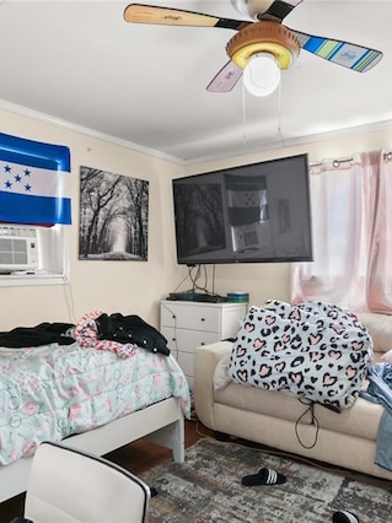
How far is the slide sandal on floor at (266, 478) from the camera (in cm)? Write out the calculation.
Opposite edges: (241, 479), (286, 477)
True size: about 25.7 cm
Size in pixels = sqrt((286 - 241)^2 + (479 - 477)^2) = 45 px
Focal length: about 440 px
Distance = focal length * true size / size in pixels = 440 * 25.7 / 45 = 251.3 cm
